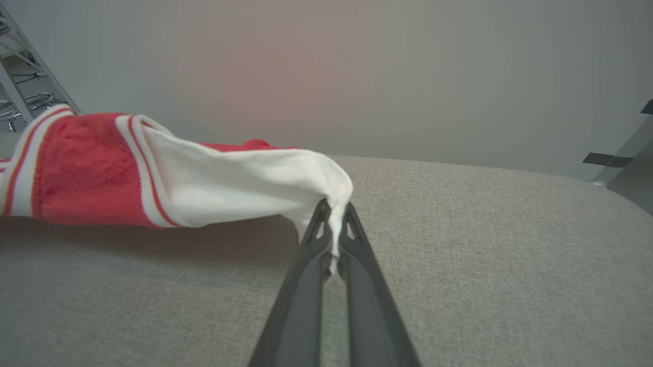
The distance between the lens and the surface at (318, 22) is 34.9 cm.
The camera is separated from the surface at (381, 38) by 34.3 cm.
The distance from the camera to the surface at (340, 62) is 38.1 cm.
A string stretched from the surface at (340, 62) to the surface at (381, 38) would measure 6.9 cm.
